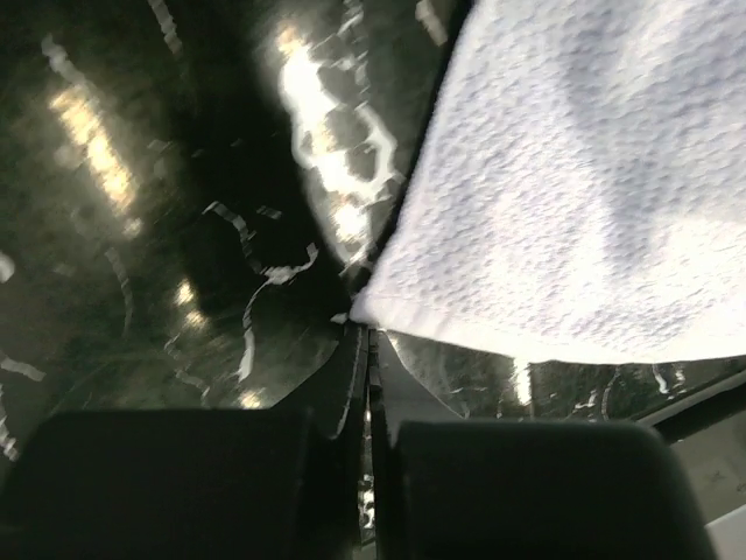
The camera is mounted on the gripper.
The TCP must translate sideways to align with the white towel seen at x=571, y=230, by 7 centimetres right.
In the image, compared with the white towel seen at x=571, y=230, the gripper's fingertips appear lower.
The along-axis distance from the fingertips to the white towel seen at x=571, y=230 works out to 3 centimetres.
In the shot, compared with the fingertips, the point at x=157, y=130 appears higher.
